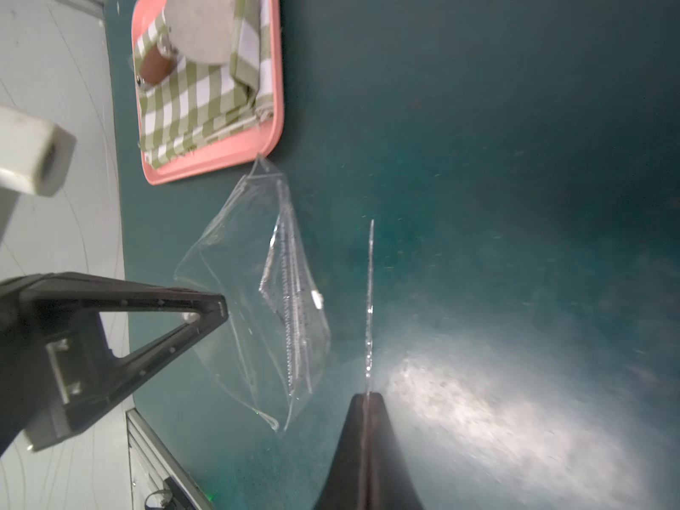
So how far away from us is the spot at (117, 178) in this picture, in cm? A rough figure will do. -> 57 centimetres
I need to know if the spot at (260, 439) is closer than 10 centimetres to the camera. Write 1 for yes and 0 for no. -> 0
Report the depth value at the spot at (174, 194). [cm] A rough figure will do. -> 42 centimetres
